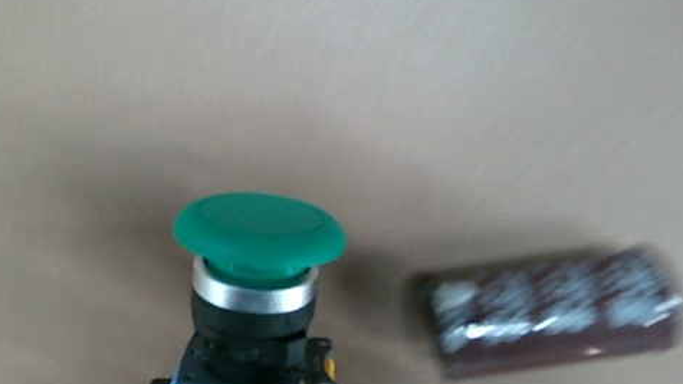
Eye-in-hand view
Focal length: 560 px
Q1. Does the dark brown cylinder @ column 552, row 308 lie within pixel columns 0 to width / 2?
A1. no

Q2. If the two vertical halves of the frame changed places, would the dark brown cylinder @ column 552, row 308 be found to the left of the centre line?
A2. yes

